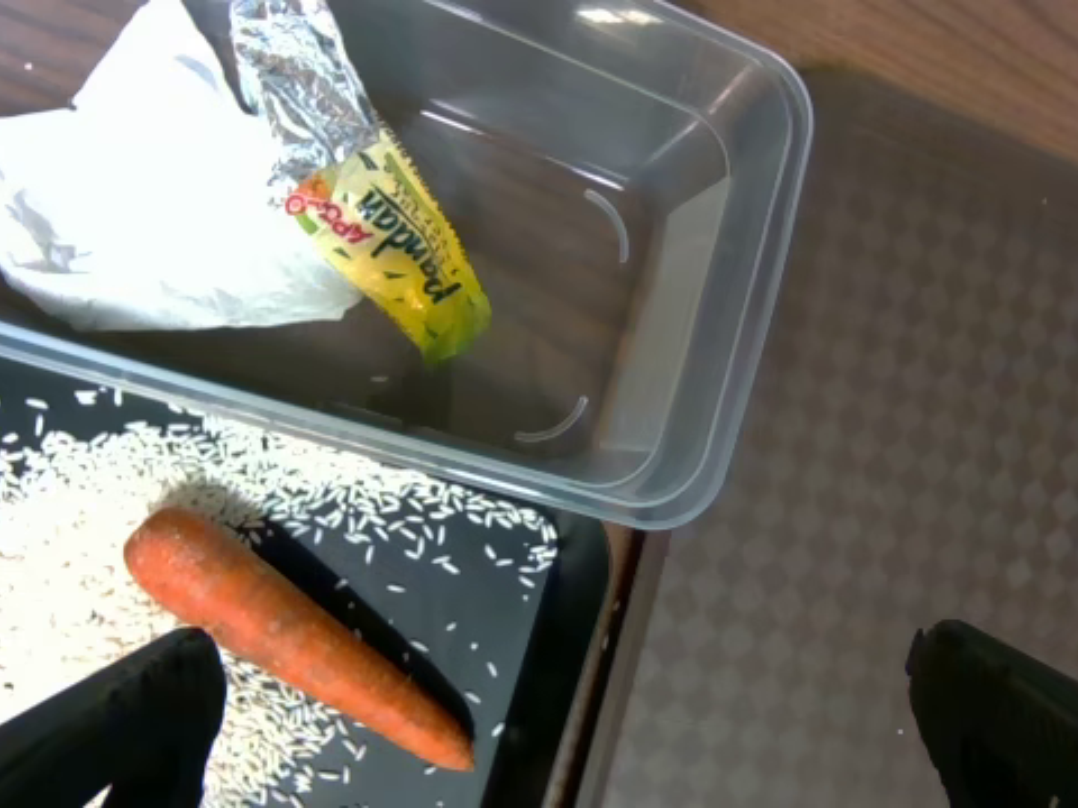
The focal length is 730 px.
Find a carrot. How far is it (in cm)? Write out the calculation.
Location: (216, 586)
Edges: (138, 530), (472, 766)
Apparent span = sqrt((472 - 138)**2 + (766 - 530)**2) = 409 px
Real span ~ 13.5 cm
Depth = focal length * real span / apparent span = 730 * 13.5 / 409 = 24.1 cm
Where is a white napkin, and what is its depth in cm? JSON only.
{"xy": [106, 194], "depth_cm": 23.2}
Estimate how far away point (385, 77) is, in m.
0.256
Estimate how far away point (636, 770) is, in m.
0.275
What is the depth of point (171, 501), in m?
0.244
